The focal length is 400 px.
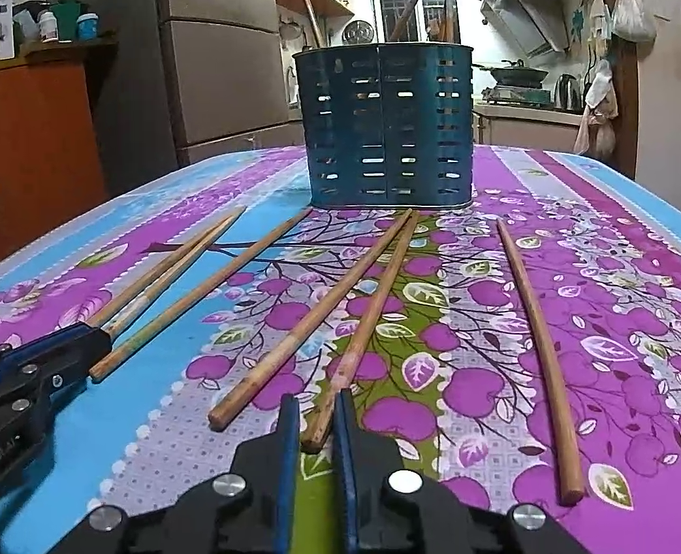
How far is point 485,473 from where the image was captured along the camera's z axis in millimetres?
102

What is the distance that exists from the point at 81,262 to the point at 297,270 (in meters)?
0.208

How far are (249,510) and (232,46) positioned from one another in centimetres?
123.0

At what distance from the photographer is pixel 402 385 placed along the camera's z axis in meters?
0.141

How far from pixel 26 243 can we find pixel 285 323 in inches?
35.00

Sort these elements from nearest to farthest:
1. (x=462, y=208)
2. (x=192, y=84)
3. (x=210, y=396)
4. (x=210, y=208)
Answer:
(x=210, y=396) < (x=462, y=208) < (x=210, y=208) < (x=192, y=84)

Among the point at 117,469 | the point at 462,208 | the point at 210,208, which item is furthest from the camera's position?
the point at 210,208

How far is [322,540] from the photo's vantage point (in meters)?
0.087

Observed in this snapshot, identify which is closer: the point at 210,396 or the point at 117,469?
the point at 117,469

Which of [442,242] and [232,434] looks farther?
[442,242]

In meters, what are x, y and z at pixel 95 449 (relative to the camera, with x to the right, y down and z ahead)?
(-0.088, 0.061, 0.115)

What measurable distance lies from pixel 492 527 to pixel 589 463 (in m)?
0.059

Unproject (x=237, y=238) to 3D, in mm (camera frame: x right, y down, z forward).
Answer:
(-78, -30, 300)

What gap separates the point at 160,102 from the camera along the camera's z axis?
0.890 metres

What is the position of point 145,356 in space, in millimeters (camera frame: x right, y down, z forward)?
(-90, 36, 167)

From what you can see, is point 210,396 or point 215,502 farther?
point 210,396

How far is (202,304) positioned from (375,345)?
101mm

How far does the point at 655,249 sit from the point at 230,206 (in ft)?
1.282

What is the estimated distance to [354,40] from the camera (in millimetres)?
3152

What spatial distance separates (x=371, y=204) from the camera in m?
0.339

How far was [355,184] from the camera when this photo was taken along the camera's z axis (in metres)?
0.335

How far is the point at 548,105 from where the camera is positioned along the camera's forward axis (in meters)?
1.832

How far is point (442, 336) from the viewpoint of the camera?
167 millimetres
